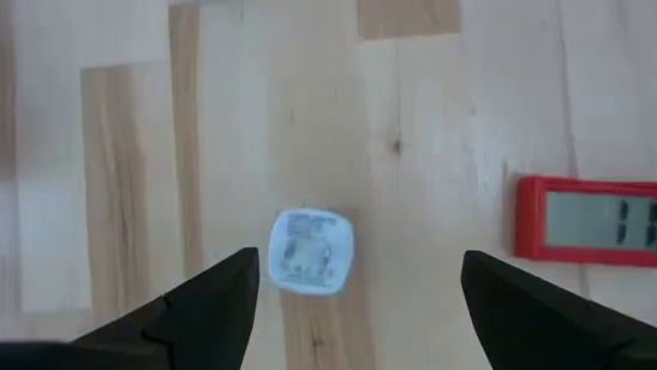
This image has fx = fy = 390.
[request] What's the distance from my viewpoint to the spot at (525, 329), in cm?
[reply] 7.7 cm.
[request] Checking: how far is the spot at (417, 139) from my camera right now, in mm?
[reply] 174 mm.
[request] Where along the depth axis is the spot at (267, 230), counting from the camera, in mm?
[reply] 173 mm.
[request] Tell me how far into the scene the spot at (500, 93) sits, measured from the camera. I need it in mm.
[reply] 174 mm.
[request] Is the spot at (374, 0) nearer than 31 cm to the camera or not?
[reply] Yes.
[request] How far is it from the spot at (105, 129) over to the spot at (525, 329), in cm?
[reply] 18.3 cm.
